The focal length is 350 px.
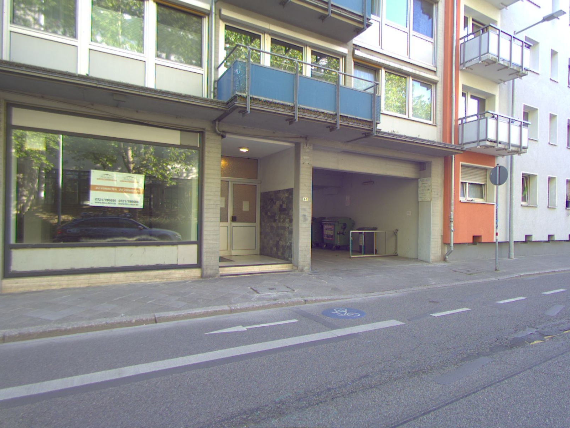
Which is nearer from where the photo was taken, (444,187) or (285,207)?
(285,207)

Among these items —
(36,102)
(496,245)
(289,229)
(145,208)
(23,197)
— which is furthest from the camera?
(145,208)

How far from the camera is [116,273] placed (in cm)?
745

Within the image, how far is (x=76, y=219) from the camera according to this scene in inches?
757

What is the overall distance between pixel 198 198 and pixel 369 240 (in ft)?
27.2

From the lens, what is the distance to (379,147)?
10772 millimetres

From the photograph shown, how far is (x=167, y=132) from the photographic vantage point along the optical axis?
793cm

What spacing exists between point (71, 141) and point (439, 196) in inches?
434

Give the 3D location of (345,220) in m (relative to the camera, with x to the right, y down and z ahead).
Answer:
(2.66, 0.27, 15.29)

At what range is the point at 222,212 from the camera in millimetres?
11041

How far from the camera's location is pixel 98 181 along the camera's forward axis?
7.34 metres

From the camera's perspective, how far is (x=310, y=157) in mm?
10264

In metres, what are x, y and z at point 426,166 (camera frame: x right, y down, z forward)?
(4.92, -1.60, 12.02)

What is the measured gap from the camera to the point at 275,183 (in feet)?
34.7

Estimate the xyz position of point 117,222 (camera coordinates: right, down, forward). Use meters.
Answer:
(-9.44, 0.45, 20.10)

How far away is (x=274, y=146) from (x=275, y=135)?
104 cm

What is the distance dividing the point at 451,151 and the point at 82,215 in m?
18.3

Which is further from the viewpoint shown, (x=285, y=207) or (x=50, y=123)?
(x=285, y=207)

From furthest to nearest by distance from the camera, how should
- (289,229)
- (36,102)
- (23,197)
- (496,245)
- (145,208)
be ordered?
(145,208) → (496,245) → (23,197) → (289,229) → (36,102)

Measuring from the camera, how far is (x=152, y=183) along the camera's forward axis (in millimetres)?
15473

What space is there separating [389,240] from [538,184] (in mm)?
7467

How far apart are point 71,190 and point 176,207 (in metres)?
12.2

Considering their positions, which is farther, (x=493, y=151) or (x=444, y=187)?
(x=493, y=151)
